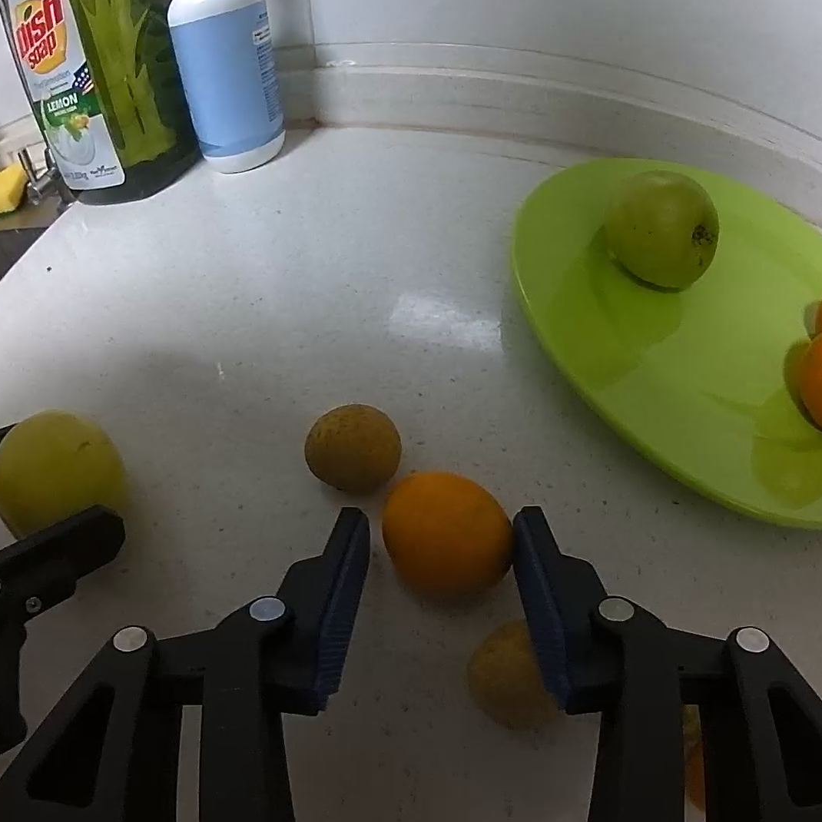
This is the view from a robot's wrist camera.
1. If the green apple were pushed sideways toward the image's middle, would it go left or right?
left
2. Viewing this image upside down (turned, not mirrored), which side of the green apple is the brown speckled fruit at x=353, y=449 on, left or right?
right
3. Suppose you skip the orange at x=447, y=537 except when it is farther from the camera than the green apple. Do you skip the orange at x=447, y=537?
yes
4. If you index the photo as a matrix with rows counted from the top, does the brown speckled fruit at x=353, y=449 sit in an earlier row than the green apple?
no
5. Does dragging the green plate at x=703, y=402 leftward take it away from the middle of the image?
no
